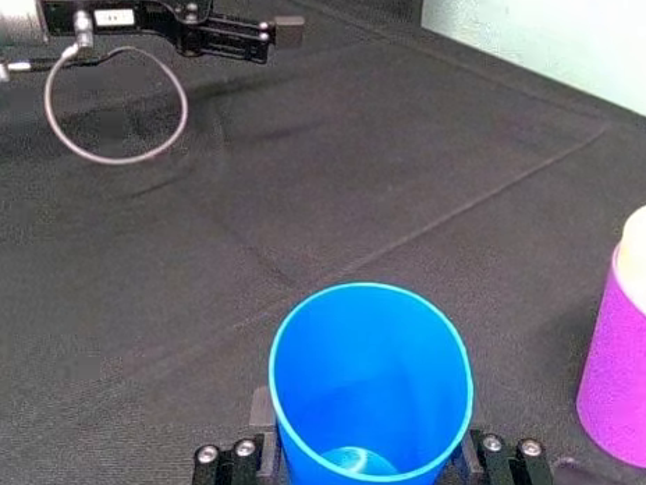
Input: Which one is deeper in the image, the spot at pixel (469, 340) or the blue cup seen at (366, 390)?
Output: The spot at pixel (469, 340).
Input: Where along the depth axis is the spot at pixel (565, 436), counting from the camera?
Output: Roughly 9.1 in.
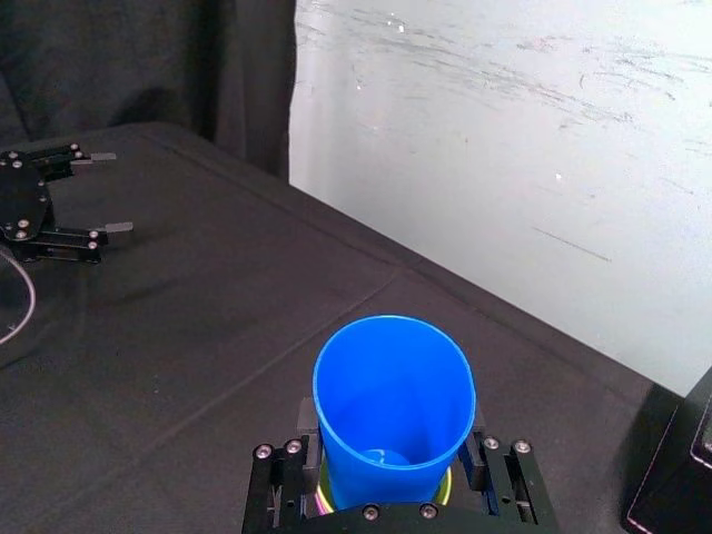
Input: Which one is deeper in the image, the spot at pixel (283, 129) or the blue cup seen at (392, 402)?
Output: The spot at pixel (283, 129).
Input: Where along the depth axis is the spot at pixel (294, 205), counting from the camera?
Output: Roughly 22.6 in.
